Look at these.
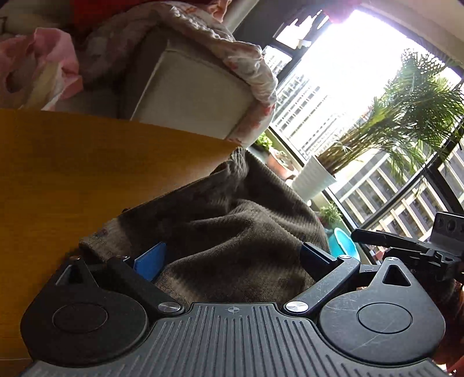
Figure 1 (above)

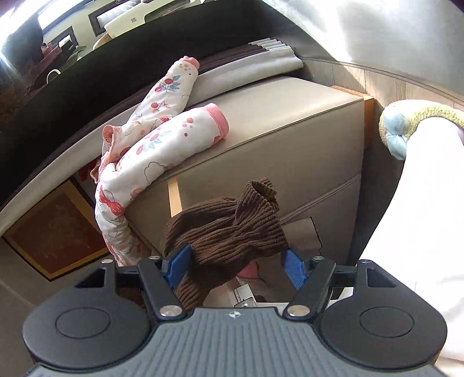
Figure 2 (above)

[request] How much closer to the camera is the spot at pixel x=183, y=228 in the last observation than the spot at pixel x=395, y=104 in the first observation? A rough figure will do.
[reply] 47 inches.
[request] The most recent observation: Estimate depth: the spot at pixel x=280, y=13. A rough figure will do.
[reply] 20 inches.
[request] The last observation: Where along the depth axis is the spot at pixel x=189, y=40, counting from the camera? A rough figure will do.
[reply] 24 inches.
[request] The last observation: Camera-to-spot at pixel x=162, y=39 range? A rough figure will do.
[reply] 23 inches.
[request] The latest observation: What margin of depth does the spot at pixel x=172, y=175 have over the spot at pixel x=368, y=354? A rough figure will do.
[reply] 12 inches.
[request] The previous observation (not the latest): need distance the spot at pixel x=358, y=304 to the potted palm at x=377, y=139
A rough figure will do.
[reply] 74 inches.
